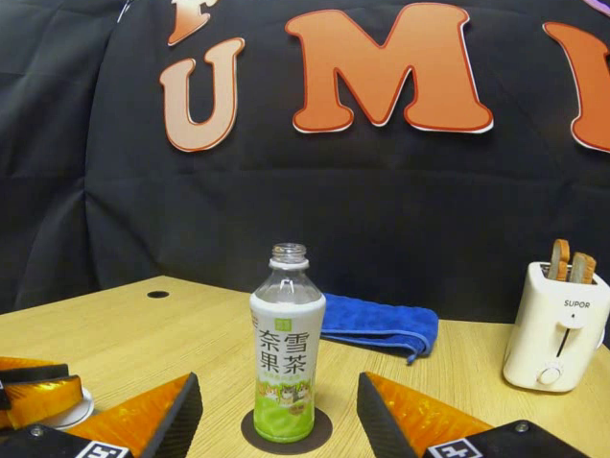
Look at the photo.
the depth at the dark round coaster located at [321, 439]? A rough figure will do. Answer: 23 cm.
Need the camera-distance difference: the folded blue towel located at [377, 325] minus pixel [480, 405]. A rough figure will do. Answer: 18 cm.
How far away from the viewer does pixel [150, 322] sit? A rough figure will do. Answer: 50 cm.
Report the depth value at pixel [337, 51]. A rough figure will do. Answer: 49 cm.
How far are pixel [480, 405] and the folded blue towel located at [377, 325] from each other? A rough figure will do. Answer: 22 cm.
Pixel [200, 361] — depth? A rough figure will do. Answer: 38 cm.
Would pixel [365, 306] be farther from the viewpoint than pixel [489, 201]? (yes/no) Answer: Yes.
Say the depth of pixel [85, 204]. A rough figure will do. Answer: 86 cm.
